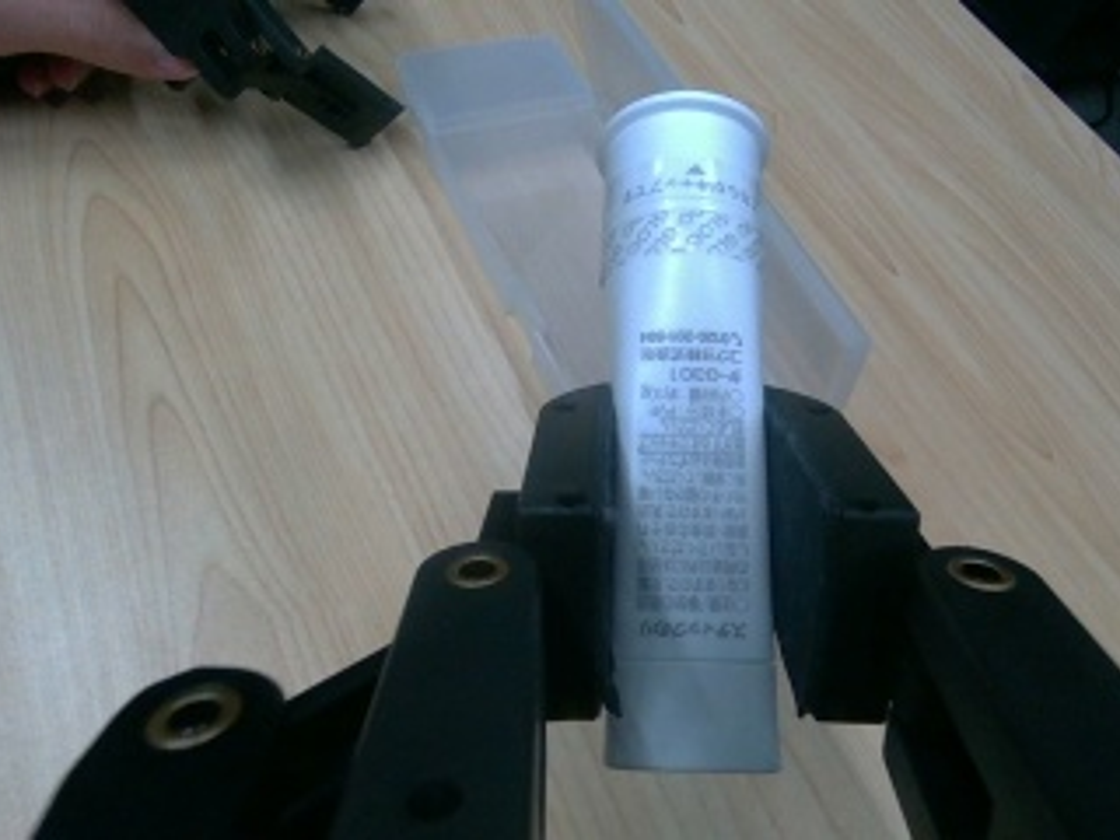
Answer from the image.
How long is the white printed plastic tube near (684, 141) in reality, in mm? 93 mm.
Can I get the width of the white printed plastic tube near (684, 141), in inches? 0.7 in.
